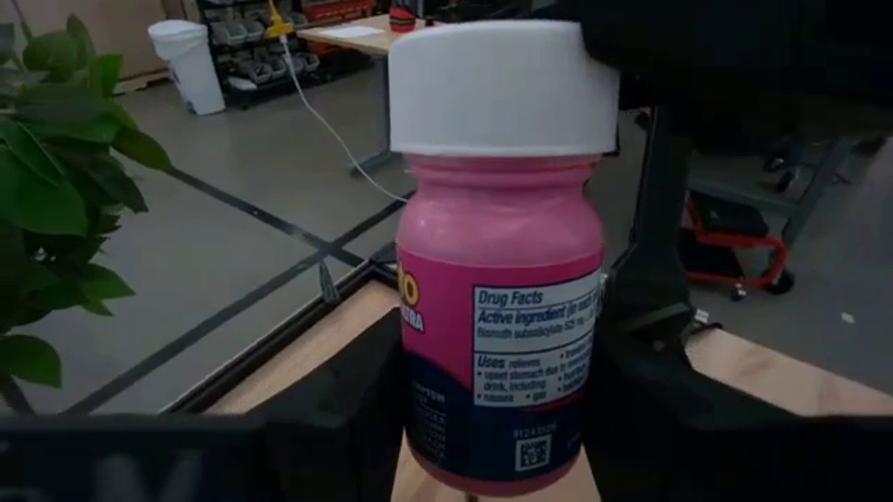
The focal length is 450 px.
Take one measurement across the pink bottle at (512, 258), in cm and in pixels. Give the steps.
True span ~ 3.4 cm
Opposite edges: (399, 258), (602, 258)
Span in the image = 602 - 399 = 203 px
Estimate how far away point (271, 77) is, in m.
3.660
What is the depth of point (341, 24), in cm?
288.9
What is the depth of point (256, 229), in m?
2.347
